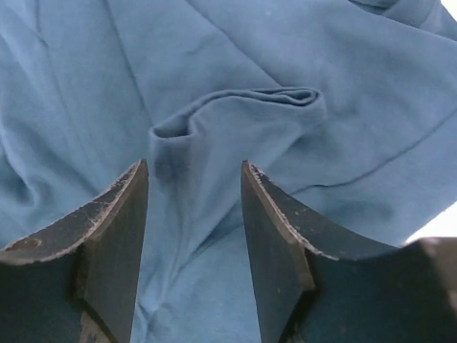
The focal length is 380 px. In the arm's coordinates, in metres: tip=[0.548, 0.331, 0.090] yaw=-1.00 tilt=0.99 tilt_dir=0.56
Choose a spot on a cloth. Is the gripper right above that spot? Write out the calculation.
Cloth: pixel (152, 37)
Spot straight below the gripper: (193, 171)
Error right in the image ≈ -0.020 m
Error up in the image ≈ 0.067 m
Image right, in the arm's axes = (cos(yaw), sin(yaw)) = (cos(-1.00), sin(-1.00)) = (0.540, -0.841)
Image up, in the arm's axes = (-sin(yaw), cos(yaw)) = (0.841, 0.540)
Move = error right * image right + error up * image up = -0.020 * (0.540, -0.841) + 0.067 * (0.841, 0.540) = (0.046, 0.053) m
Target = tip + move = (0.548, 0.331) + (0.046, 0.053) = (0.594, 0.384) m
Distance to move = sqrt(0.046^2 + 0.053^2) = 0.070 m
Lined up (within 0.02 m)? 0.070 >= 0.02, so no
